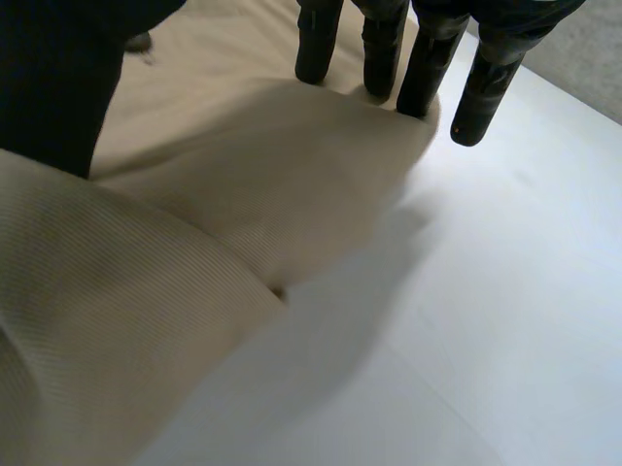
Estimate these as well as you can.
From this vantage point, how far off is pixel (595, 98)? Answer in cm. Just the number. 50.0
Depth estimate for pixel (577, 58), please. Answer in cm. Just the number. 49.8
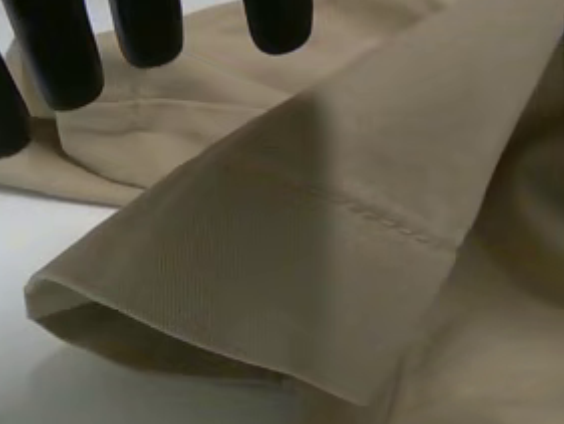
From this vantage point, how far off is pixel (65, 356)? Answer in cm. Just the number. 23.4
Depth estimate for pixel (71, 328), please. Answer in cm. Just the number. 23.3
